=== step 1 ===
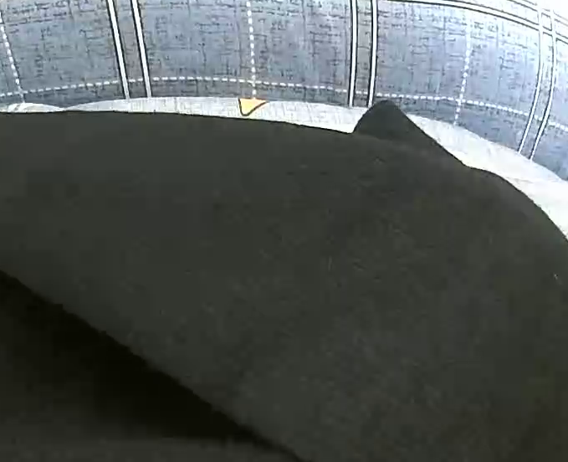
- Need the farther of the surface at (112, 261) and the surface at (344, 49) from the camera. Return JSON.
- {"result": "surface at (344, 49)"}
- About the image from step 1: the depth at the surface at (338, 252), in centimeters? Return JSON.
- {"result_cm": 11.1}
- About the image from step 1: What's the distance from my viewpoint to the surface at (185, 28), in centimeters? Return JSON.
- {"result_cm": 28.5}
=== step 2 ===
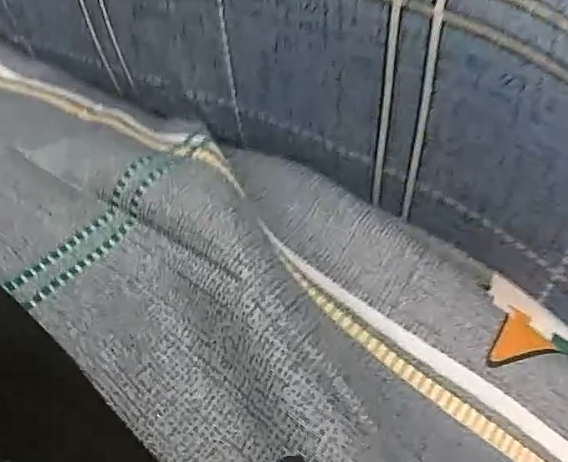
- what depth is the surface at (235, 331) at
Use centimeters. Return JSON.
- {"result_cm": 13.1}
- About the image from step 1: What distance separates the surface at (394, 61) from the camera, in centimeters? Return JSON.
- {"result_cm": 31.8}
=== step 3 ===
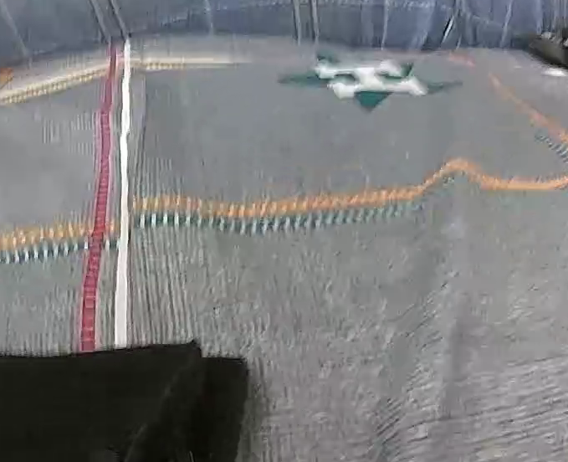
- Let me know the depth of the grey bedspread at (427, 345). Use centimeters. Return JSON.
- {"result_cm": 13.7}
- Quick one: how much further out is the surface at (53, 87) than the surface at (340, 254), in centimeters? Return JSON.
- {"result_cm": 13.1}
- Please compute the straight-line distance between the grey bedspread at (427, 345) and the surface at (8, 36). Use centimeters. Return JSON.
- {"result_cm": 36.8}
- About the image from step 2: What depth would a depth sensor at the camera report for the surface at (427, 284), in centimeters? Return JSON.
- {"result_cm": 15.7}
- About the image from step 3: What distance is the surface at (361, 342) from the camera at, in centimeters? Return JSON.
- {"result_cm": 14.2}
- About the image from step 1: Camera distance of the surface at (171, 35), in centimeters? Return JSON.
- {"result_cm": 28.5}
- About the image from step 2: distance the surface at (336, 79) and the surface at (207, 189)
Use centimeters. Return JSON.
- {"result_cm": 5.7}
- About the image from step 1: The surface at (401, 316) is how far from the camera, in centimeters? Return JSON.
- {"result_cm": 10.4}
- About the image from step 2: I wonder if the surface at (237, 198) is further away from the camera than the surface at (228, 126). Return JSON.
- {"result": false}
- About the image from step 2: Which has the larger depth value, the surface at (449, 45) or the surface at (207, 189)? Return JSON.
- {"result": "surface at (207, 189)"}
